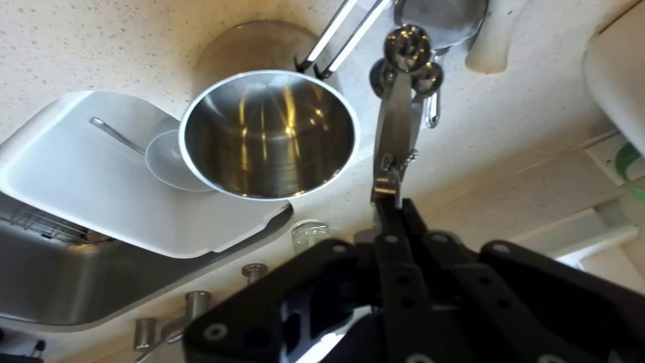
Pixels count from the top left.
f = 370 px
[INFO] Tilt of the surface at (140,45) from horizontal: 0°
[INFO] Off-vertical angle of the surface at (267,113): 65°
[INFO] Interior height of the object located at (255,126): 10.1 centimetres
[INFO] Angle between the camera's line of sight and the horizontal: 38°
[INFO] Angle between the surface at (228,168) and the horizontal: 83°
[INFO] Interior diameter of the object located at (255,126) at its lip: 16.1 centimetres
